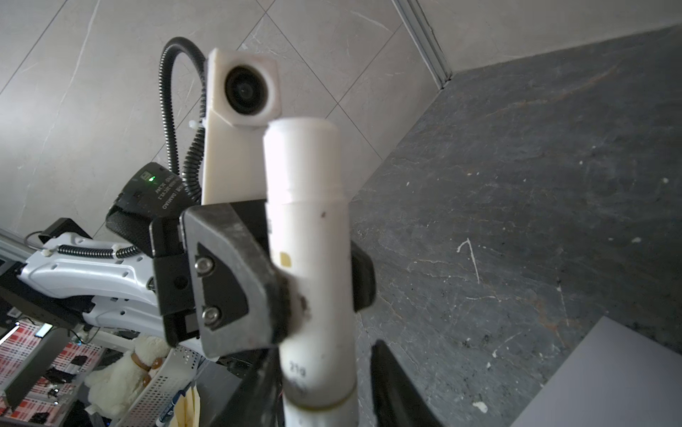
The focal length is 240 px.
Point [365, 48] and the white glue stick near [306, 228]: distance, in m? 0.723 m.
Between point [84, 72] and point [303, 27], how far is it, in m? 0.485 m.
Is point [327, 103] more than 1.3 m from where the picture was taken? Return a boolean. False
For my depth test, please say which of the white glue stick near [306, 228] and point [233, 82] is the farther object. Point [233, 82].
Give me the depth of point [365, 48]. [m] 0.641 m.
